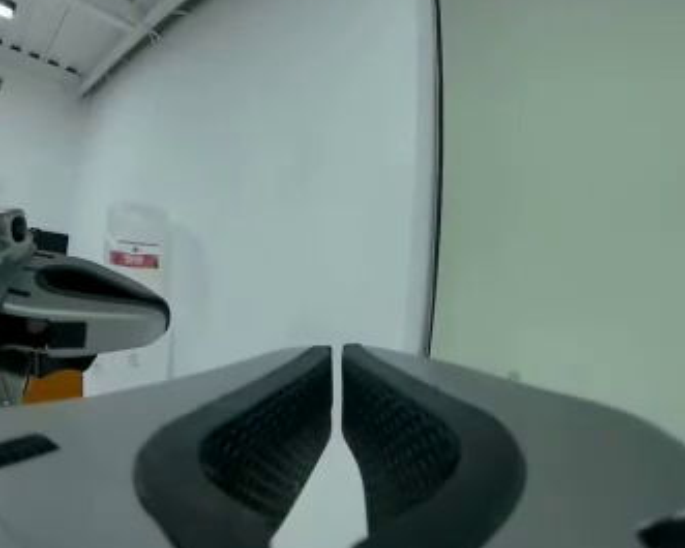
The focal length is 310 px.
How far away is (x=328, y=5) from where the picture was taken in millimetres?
877

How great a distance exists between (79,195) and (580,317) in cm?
358.6

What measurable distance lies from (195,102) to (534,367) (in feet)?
5.63

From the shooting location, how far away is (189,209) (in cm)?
125.9

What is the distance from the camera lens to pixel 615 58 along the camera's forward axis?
567mm

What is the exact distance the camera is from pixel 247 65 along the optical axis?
1.10m

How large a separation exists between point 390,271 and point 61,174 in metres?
3.96

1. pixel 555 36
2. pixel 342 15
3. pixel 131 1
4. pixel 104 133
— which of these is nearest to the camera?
pixel 555 36

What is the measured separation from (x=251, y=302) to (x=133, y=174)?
52.46 inches

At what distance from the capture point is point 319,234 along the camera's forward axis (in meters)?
0.90

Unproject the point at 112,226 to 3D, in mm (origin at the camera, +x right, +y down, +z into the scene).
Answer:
(-923, -150, 1085)

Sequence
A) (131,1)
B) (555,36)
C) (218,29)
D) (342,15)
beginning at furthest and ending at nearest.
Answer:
(131,1) > (218,29) > (342,15) > (555,36)

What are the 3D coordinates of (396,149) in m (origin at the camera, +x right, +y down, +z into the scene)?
(0.144, -0.320, 0.766)

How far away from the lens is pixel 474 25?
0.76 m

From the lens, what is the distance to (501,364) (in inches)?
31.11

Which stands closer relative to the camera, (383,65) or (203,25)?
(383,65)

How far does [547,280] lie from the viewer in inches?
28.64

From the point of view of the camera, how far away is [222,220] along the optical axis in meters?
1.13

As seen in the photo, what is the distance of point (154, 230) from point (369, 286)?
92.4cm

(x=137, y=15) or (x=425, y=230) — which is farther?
(x=137, y=15)

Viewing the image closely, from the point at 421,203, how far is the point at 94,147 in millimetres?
3026

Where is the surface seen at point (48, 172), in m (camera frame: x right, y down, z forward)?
(-3.306, -0.941, 2.591)

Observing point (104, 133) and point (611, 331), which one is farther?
point (104, 133)
